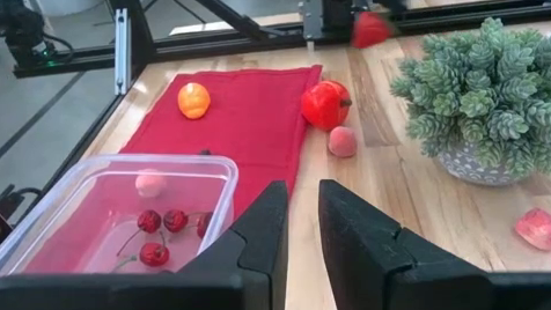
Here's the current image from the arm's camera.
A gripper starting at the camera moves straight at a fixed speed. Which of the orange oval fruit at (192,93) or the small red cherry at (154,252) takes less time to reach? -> the small red cherry
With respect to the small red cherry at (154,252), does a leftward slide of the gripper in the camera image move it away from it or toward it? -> toward it
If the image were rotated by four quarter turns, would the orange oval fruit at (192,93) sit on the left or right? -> left
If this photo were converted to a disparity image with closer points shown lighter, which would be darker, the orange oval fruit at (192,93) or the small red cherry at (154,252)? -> the orange oval fruit
